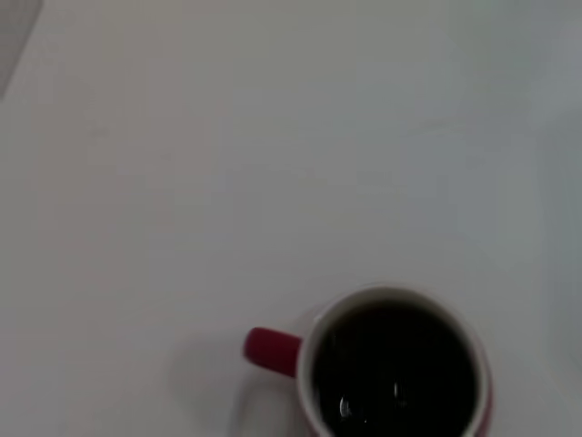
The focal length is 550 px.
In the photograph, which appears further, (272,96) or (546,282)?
(272,96)

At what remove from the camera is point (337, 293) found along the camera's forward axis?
1.130ft

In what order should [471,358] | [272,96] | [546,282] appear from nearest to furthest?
[471,358]
[546,282]
[272,96]

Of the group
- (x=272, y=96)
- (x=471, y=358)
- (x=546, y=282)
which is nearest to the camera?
(x=471, y=358)

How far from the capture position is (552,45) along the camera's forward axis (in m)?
0.381

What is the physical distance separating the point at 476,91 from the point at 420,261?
0.128m

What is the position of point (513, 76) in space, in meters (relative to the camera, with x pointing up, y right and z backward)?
(0.098, 0.154, -0.378)

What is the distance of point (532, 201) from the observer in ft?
1.117

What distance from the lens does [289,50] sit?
430mm

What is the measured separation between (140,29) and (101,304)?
23.8 centimetres

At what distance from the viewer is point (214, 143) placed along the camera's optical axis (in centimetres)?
41.1

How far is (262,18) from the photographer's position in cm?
44.8

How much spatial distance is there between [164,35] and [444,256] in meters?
0.294

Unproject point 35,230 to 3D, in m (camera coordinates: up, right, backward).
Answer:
(-0.007, -0.187, -0.419)

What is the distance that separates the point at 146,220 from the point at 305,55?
0.564ft

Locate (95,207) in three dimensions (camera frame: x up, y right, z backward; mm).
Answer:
(10, -142, -416)

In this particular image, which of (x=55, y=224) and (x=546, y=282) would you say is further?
(x=55, y=224)

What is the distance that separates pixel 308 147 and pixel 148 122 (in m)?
0.132

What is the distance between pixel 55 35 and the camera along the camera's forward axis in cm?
49.4

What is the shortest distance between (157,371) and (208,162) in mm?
150

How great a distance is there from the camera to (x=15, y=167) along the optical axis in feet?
1.467

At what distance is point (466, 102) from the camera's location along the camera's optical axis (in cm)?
37.7

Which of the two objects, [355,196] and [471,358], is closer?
[471,358]
